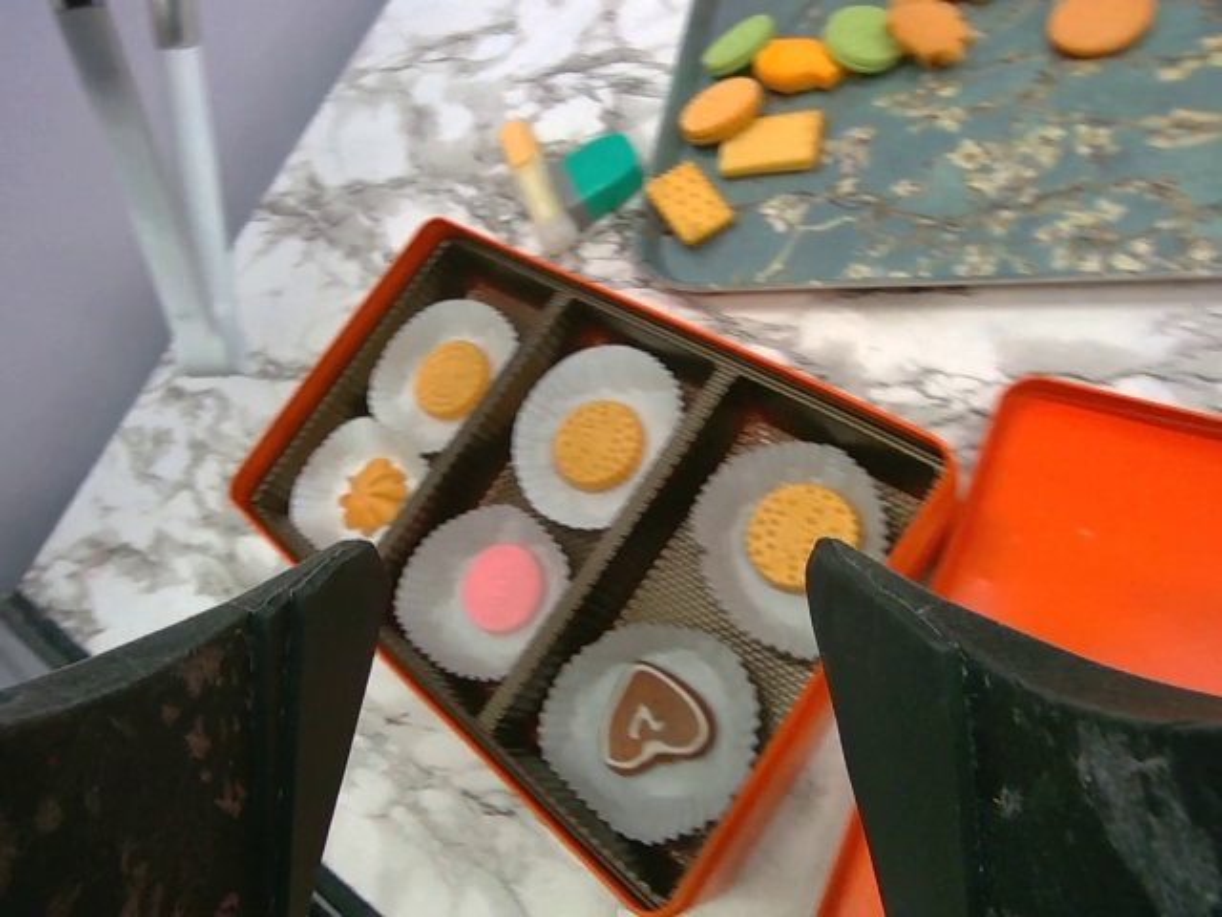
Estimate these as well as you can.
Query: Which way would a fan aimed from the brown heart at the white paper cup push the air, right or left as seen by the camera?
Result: left
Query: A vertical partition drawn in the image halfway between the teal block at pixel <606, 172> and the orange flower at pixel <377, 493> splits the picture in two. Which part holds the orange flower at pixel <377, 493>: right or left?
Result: left
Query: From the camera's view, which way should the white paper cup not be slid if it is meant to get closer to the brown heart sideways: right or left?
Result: left
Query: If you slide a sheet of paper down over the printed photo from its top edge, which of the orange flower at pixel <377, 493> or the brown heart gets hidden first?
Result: the orange flower
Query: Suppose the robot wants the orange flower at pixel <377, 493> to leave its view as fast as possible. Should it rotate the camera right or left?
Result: right
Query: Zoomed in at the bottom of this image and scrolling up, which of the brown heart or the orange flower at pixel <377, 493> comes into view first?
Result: the brown heart
